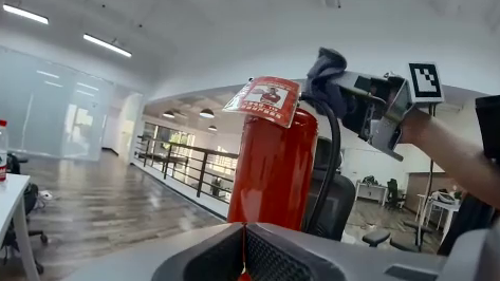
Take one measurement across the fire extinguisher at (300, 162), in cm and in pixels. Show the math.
Real size ≈ 15.3 cm
Endpoints: (240, 152), (336, 169)
Size in pixels = √((336 − 240)² + (169 − 152)²) = 97 px
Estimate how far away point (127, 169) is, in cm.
387.3
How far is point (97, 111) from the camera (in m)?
3.691
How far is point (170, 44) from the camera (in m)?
3.965
